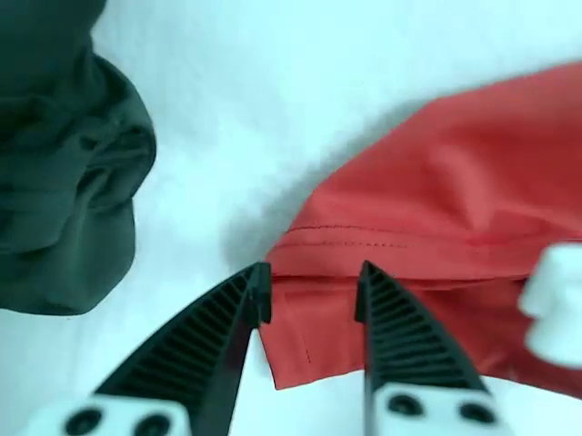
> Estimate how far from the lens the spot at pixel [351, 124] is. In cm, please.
Approx. 15.3 cm.
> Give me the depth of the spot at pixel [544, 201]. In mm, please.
Approx. 156 mm.
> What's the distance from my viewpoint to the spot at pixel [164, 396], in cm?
Approx. 8.1 cm.
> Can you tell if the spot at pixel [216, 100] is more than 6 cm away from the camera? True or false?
True.
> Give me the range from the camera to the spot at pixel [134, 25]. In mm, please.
Approx. 139 mm.
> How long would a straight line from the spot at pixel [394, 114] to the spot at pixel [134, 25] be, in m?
Approx. 0.096 m.
